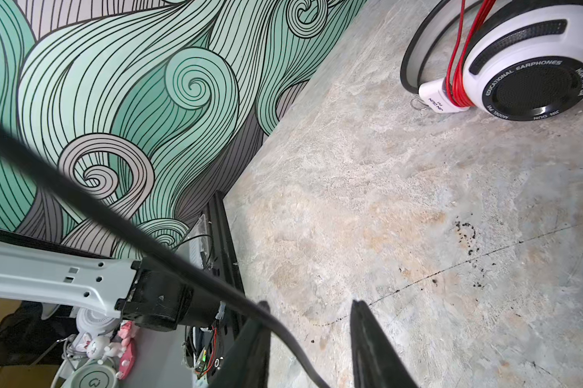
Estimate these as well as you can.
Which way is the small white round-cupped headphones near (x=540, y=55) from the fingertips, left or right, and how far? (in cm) That's 16.7 centimeters right.
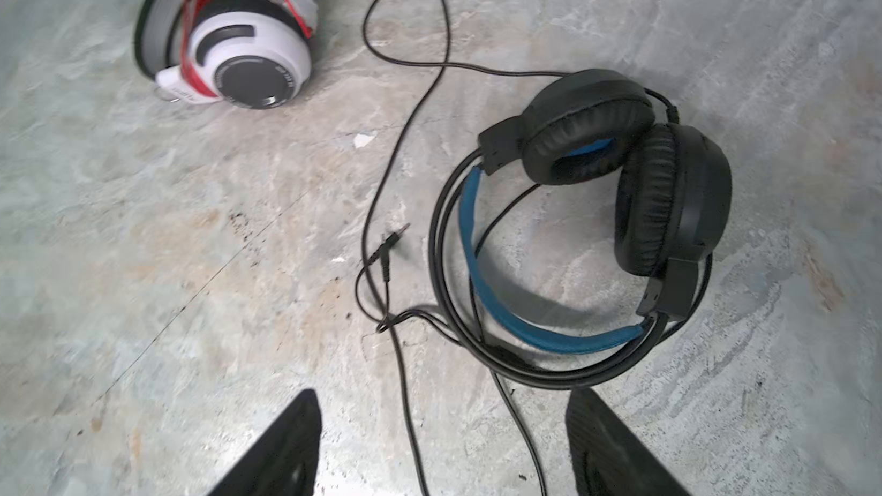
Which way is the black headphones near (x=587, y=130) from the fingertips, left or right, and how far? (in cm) That's 9.9 centimeters right.
